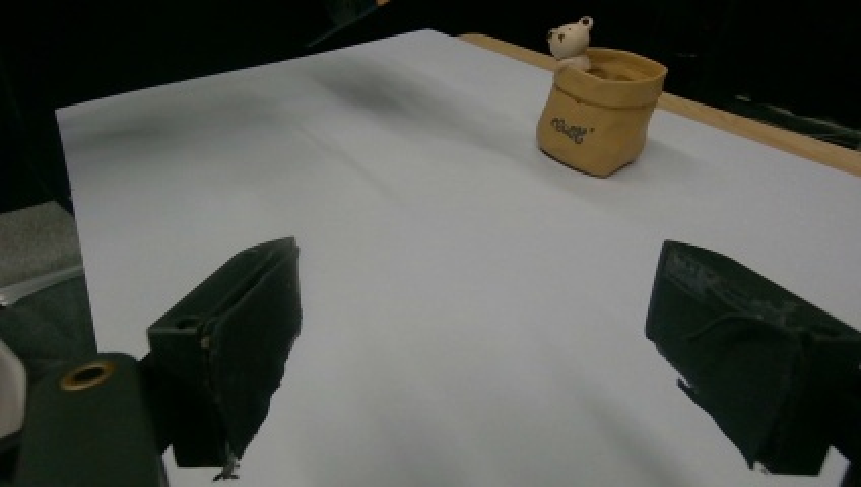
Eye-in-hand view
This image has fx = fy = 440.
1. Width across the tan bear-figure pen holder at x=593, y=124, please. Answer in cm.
7.5 cm
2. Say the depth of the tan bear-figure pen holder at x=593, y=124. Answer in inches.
12.8 in
